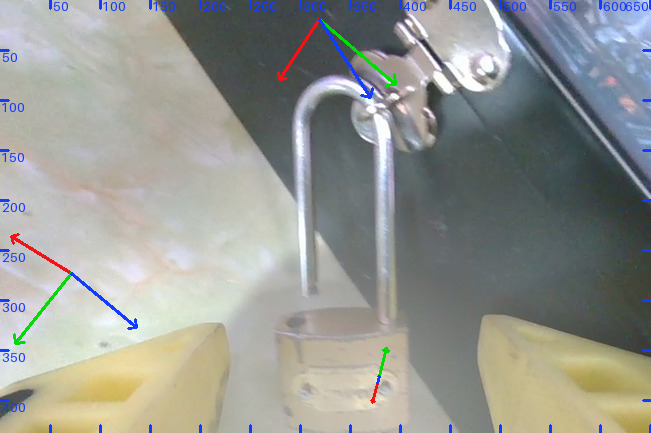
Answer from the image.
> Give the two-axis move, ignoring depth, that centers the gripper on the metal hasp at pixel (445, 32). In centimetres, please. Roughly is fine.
2 to the right, 6 up
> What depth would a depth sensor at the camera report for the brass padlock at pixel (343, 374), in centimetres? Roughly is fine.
9
